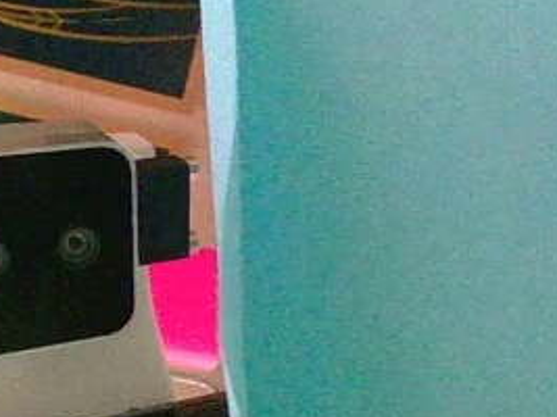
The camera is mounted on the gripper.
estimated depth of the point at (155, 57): 65.9 cm
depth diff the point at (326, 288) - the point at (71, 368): -8.7 cm
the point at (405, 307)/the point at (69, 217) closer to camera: the point at (405, 307)
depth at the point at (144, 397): 18.3 cm
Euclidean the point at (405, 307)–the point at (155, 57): 59.6 cm
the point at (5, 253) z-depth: 16.0 cm
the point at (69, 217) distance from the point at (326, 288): 9.1 cm
